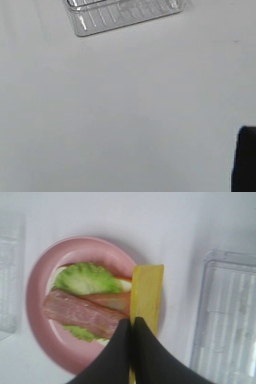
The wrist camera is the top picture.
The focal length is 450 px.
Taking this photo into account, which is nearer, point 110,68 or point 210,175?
point 210,175

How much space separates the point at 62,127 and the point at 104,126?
37mm

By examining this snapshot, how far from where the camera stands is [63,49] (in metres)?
0.46

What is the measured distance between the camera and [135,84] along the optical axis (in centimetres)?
43.6

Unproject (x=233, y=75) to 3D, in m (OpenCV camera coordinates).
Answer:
(0.100, -0.021, 0.447)

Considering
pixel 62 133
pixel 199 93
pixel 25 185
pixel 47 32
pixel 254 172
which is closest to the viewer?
pixel 254 172

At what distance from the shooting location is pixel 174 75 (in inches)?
17.51

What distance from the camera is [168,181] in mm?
383

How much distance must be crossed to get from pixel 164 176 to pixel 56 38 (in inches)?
7.07

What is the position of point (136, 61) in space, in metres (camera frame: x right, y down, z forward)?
(0.008, -0.034, 0.452)

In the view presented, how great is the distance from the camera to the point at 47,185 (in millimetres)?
376

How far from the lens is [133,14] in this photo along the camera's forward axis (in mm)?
470

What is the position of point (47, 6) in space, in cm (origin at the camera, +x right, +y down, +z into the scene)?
(-8.9, -10.0, 49.2)

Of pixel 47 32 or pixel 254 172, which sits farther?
pixel 47 32

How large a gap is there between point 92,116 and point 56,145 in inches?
1.68

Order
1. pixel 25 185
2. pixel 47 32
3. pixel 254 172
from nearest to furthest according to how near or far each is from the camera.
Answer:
1. pixel 254 172
2. pixel 25 185
3. pixel 47 32

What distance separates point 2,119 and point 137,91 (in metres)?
0.13

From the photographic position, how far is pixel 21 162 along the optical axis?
38.6 cm

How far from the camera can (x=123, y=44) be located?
1.523ft

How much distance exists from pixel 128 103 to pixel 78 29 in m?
0.10

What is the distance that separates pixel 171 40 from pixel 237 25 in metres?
0.07

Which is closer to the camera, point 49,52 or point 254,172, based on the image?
point 254,172

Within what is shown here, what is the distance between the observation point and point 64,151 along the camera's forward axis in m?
0.39
